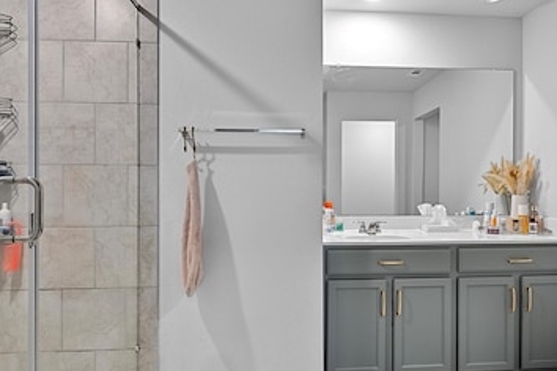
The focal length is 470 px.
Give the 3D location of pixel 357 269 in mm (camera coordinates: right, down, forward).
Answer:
(443, 465, 2573)

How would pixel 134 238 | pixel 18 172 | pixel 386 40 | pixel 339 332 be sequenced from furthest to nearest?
1. pixel 386 40
2. pixel 339 332
3. pixel 134 238
4. pixel 18 172

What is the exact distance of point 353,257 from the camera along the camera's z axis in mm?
2568

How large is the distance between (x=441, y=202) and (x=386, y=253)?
0.84 metres

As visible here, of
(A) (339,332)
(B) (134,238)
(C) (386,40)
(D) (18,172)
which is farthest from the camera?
(C) (386,40)

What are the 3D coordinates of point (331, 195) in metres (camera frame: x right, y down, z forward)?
(0.35, 0.07, 3.07)

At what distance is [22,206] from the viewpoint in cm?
146

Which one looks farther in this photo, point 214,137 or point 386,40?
point 386,40

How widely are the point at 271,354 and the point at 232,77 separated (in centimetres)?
139

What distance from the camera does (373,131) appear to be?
10.2ft

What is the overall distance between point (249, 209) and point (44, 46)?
115cm

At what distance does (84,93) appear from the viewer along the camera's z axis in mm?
1771

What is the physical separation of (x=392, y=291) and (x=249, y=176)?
3.38ft

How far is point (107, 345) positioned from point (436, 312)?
1.72 meters

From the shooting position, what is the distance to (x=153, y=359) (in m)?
2.30

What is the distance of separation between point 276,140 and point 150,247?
2.63ft

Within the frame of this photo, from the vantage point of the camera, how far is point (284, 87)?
2.36 meters

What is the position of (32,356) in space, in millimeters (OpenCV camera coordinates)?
(-768, 536, 1506)

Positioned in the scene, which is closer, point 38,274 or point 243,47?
point 38,274

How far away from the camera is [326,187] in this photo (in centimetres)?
307

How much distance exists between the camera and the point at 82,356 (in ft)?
5.87

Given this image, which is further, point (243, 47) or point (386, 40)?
point (386, 40)

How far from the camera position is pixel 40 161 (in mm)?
1528
